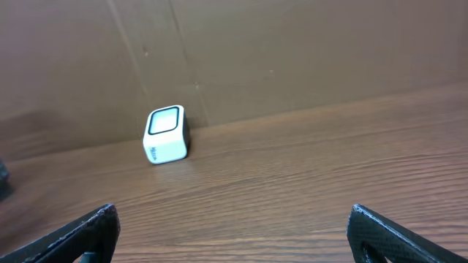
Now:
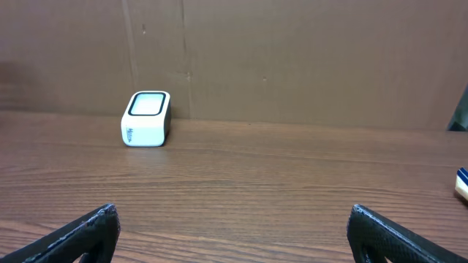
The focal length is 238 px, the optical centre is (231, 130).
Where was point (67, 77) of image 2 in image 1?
[88, 112]
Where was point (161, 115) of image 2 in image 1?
[179, 128]
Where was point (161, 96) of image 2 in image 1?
[175, 110]
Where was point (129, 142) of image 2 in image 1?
[155, 160]
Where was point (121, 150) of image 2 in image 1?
[149, 170]
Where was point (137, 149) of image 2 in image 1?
[163, 165]
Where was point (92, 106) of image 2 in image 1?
[116, 134]
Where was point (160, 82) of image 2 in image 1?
[173, 97]
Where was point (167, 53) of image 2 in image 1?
[171, 68]
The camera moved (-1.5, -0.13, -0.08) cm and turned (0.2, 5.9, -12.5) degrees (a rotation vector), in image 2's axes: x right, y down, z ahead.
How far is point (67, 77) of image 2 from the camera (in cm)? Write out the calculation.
Match in image 1: (88, 112)
Lens distortion: small
Corrected for the turn = (88, 112) rotated by (-0.2, -5.9, 12.5) degrees = (61, 76)
Shift in x = 61 - 67 = -6 px, too small to triangulate
Estimated depth: about 63.9 cm
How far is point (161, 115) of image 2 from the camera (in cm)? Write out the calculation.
Match in image 1: (179, 128)
Lens distortion: small
Corrected for the turn = (179, 128) rotated by (-0.2, -5.9, 12.5) degrees = (154, 115)
Shift in x = 154 - 161 = -7 px, too small to triangulate
Estimated depth: about 50.1 cm
